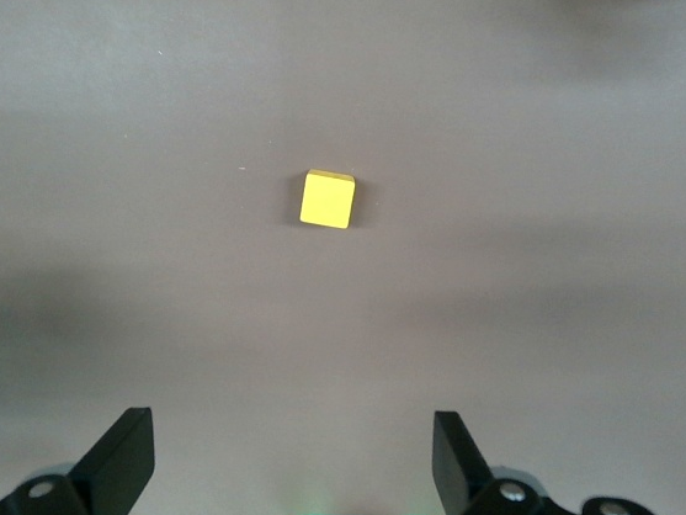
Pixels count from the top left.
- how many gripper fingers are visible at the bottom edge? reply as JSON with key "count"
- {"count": 2}
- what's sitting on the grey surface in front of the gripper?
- a yellow block
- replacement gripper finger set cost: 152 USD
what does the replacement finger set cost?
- 152 USD
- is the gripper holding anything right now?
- no, it's empty
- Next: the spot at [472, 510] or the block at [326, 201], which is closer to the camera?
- the spot at [472, 510]
